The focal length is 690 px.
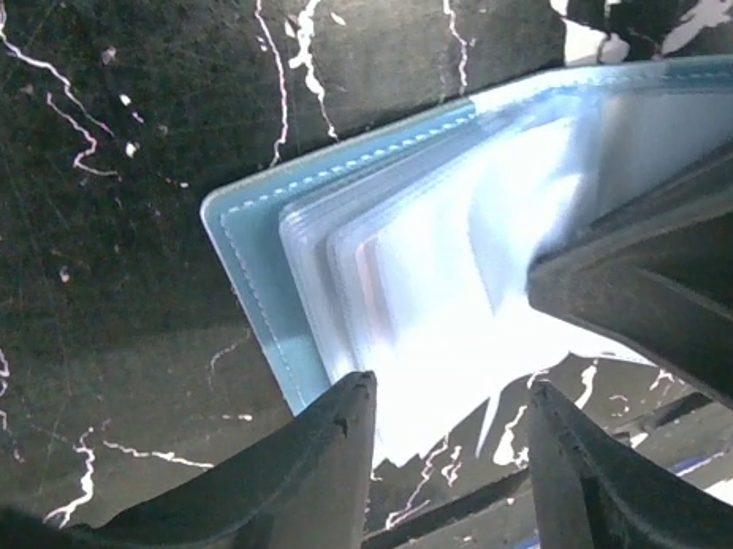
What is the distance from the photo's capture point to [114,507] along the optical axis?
188mm

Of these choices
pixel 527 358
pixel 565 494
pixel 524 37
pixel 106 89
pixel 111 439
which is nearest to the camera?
pixel 565 494

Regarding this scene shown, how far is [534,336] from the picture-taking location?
0.621 feet

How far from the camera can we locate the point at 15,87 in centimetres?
11.0

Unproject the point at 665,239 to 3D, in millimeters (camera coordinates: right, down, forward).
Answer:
(66, -8, 143)

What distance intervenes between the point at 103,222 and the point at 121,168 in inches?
0.46

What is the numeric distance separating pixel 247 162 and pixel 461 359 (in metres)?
0.080

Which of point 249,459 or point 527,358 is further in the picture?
point 527,358

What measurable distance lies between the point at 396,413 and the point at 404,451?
2.1 centimetres

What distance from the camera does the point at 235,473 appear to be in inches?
3.63

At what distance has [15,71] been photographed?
108 millimetres

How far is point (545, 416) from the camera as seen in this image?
115mm

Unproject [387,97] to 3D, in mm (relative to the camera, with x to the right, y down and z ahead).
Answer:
(5, -34, 134)

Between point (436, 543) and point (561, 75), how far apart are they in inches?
9.02

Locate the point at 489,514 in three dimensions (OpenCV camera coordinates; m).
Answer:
(0.057, 0.111, 0.307)

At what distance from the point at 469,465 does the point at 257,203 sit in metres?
0.161

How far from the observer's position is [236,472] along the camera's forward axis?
0.302 ft

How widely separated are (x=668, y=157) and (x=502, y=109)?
4.3 centimetres

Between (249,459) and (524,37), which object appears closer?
(249,459)

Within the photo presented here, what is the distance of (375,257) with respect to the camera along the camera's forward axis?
144 millimetres

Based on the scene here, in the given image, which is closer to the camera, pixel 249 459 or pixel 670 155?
pixel 249 459

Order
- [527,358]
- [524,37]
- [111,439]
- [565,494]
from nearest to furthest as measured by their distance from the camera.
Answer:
[565,494] → [524,37] → [111,439] → [527,358]

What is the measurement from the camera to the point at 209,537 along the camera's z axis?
6.5 cm
